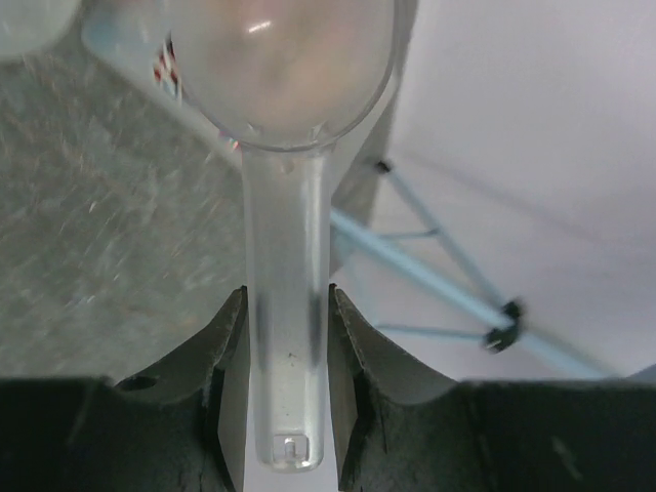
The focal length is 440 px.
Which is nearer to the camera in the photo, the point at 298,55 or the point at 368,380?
the point at 368,380

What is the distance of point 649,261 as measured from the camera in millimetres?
645

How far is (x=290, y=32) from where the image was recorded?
10.6cm

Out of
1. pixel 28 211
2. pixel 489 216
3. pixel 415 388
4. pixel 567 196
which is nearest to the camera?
pixel 415 388

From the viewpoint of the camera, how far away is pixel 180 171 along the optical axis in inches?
13.35

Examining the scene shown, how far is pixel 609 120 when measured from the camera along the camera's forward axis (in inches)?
21.92

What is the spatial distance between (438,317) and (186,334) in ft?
1.174

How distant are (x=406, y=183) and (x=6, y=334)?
0.649 meters

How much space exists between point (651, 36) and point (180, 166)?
500mm

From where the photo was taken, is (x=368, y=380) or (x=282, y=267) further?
(x=282, y=267)

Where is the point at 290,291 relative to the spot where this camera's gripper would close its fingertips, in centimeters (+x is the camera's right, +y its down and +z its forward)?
(0.2, -0.4, -2.3)

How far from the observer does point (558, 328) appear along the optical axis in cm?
81.2

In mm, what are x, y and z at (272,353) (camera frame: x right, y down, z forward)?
(-17, 32, 130)

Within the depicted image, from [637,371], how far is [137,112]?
2.843ft

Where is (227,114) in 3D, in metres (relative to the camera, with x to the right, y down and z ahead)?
(-0.026, -0.033, 0.110)

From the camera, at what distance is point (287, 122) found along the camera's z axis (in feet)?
0.368

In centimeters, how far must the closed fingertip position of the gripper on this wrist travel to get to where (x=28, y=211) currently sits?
19.1

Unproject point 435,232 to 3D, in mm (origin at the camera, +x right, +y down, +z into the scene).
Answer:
(164, -21, 697)

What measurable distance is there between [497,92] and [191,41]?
58.6 centimetres

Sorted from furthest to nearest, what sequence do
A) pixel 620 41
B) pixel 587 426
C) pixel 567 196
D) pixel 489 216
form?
pixel 489 216
pixel 567 196
pixel 620 41
pixel 587 426

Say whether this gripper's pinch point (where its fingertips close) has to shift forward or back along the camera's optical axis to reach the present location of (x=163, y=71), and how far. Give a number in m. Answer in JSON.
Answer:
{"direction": "forward", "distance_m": 0.060}

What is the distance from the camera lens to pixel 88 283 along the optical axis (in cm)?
31.2

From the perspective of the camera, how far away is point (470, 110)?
2.116 ft

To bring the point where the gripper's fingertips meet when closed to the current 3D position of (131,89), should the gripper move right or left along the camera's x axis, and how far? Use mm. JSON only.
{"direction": "left", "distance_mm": 109}

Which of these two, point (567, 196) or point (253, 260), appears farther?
point (567, 196)

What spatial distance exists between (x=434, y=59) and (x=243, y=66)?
58.5cm

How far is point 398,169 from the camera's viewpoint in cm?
78.4
